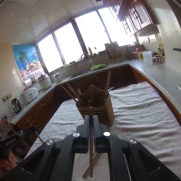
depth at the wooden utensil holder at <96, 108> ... 32 centimetres.
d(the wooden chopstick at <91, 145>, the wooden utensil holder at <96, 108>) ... 23 centimetres.
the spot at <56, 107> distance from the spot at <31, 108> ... 55 centimetres.
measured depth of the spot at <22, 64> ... 142 centimetres.
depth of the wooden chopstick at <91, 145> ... 10 centimetres.
